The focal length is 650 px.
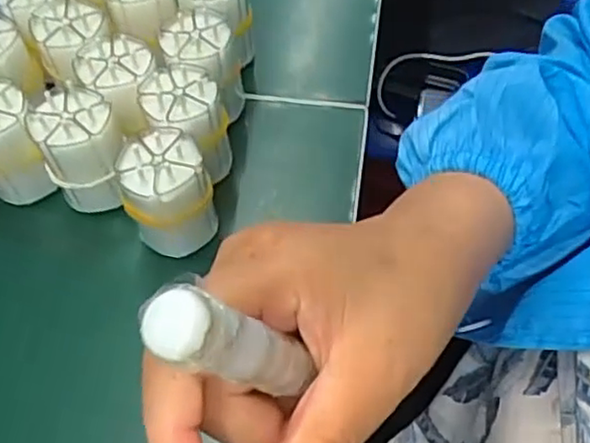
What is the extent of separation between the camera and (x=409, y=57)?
722 mm

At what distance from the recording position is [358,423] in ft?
0.614

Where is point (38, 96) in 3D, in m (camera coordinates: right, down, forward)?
(-0.143, -0.070, 0.373)

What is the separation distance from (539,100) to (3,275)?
11.45 inches

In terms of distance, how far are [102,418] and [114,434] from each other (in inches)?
0.49

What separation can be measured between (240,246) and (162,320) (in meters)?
0.056

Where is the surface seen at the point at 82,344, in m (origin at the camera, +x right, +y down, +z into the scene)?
(-0.121, 0.071, 0.382)

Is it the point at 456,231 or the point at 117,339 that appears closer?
the point at 456,231

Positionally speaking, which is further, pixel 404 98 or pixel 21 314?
pixel 404 98

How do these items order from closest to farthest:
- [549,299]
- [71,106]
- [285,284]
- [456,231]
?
[285,284]
[456,231]
[549,299]
[71,106]

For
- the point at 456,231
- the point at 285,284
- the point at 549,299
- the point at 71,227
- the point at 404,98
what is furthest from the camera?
the point at 404,98

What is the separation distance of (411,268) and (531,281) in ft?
0.408

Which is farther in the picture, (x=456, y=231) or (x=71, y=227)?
(x=71, y=227)

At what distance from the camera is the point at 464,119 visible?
290mm

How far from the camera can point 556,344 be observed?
26.6 centimetres

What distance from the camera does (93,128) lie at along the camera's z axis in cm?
31.4

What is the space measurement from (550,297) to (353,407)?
0.128 metres

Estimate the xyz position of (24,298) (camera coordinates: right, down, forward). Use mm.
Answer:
(-150, 43, 372)

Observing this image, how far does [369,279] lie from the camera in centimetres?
20.0

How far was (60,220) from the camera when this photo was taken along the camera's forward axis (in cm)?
36.6

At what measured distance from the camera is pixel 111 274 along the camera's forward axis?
1.241 ft

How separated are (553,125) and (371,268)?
0.118m

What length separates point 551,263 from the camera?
1.004 ft
